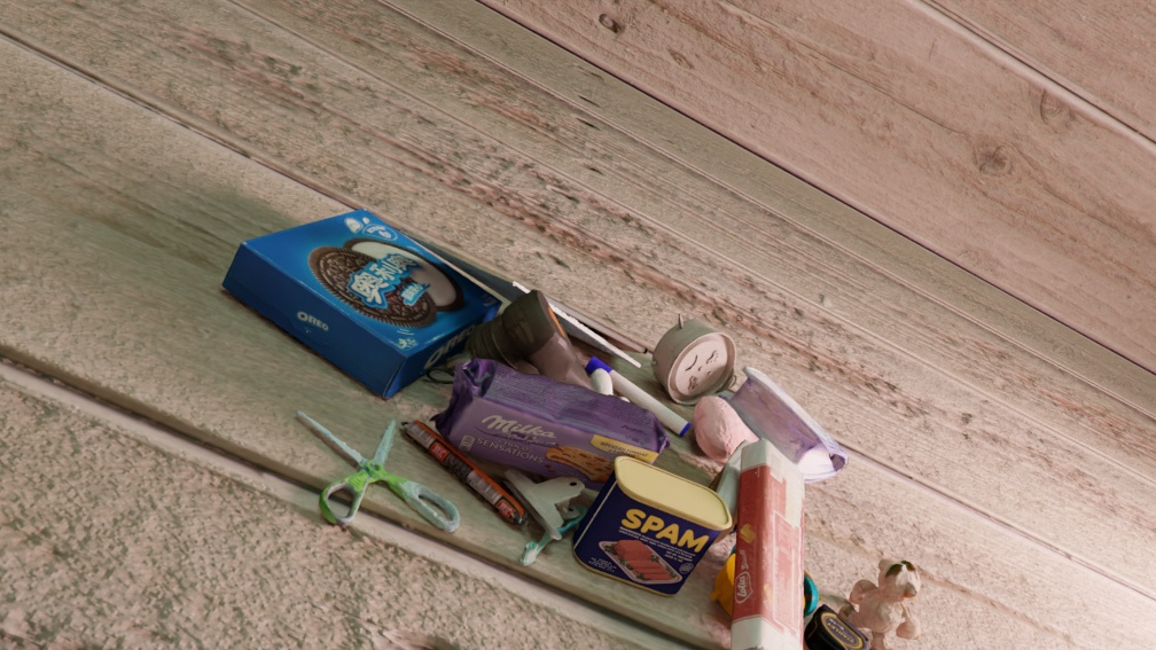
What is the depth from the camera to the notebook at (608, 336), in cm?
124.2
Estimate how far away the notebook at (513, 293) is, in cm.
116.0
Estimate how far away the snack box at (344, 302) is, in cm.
108.5
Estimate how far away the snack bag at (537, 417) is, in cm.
95.8
